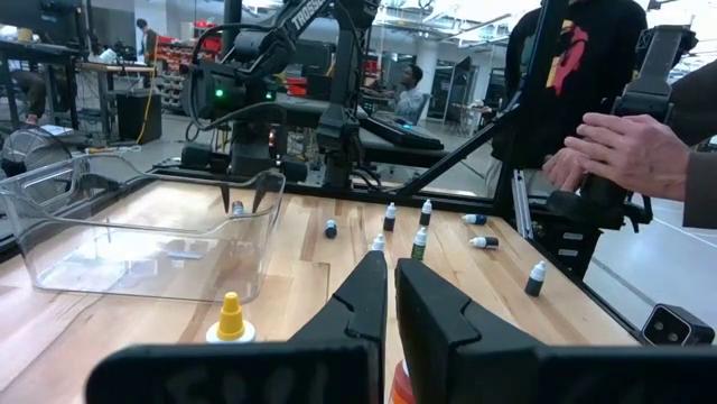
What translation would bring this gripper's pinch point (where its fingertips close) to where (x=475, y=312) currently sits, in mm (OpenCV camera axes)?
(12, 1, -41)

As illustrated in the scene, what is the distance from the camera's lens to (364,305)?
7.1cm

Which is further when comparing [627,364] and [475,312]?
[475,312]

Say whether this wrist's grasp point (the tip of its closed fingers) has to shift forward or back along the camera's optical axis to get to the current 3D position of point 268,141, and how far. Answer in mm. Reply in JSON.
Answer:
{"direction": "forward", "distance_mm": 464}

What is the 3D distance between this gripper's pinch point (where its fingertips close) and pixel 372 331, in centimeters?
5.0

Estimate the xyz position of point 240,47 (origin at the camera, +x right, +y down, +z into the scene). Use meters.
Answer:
(-0.163, -0.212, 0.485)

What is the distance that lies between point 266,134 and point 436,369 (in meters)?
0.539

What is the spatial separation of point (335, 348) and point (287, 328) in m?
0.311

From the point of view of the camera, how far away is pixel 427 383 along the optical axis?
7.2 centimetres

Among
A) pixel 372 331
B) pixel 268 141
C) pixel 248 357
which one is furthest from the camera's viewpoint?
pixel 268 141

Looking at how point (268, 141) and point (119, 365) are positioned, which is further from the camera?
point (268, 141)

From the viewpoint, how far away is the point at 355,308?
0.069 m

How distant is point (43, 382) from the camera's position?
0.816 ft

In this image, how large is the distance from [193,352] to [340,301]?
0.133ft

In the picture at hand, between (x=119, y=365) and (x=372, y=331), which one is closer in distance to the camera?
(x=119, y=365)

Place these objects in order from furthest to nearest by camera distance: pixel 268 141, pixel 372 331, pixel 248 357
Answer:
1. pixel 268 141
2. pixel 372 331
3. pixel 248 357

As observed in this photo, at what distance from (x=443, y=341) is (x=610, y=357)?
3.1 cm

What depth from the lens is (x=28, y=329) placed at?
0.284 metres

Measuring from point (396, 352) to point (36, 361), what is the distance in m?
0.273

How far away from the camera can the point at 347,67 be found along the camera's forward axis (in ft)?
2.018

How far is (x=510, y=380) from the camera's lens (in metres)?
0.041

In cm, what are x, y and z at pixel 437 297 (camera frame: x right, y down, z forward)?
(1.6, 1.9, 7.5)

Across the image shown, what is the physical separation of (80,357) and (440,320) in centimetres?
31.8

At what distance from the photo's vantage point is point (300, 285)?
38.2 cm

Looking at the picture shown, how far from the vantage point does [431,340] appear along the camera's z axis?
6.8 cm

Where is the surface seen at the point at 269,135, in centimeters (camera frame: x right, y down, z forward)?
(-14.5, -11.0, 57.0)
